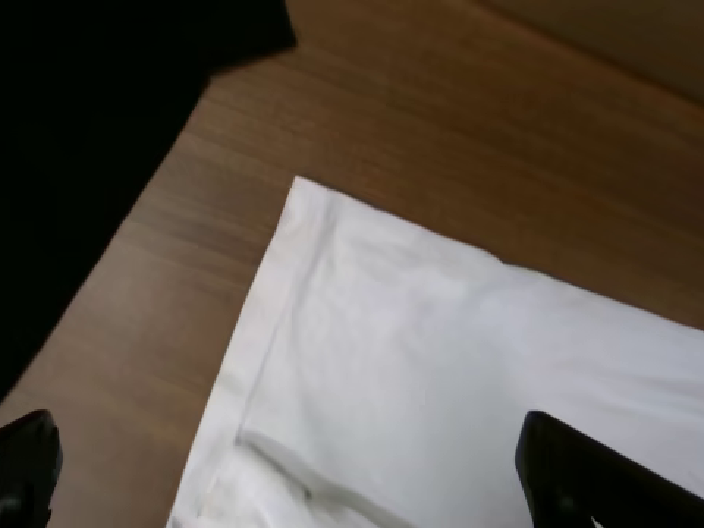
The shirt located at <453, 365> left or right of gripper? right
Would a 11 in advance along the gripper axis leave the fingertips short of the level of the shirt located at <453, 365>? no
